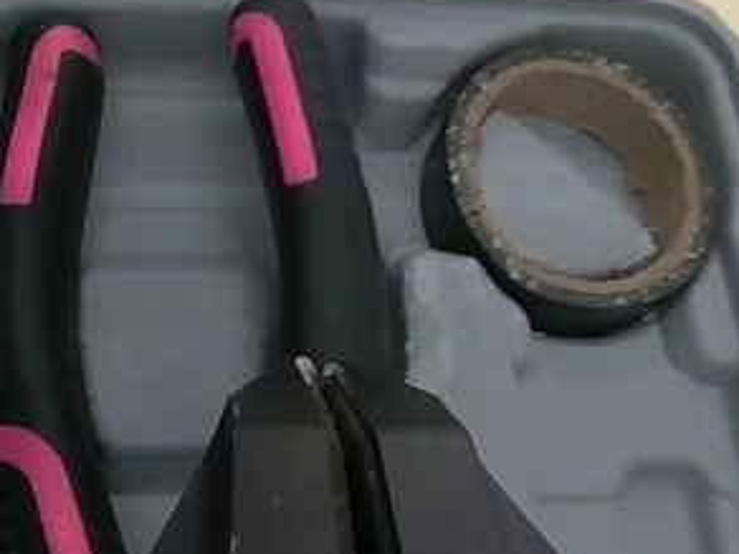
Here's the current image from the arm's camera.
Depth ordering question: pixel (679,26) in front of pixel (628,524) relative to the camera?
No.
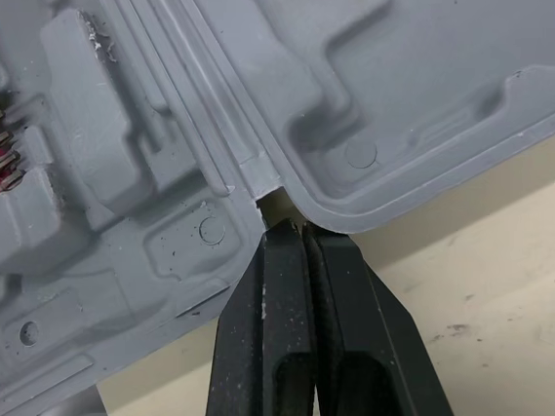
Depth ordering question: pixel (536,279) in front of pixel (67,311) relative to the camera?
Yes.
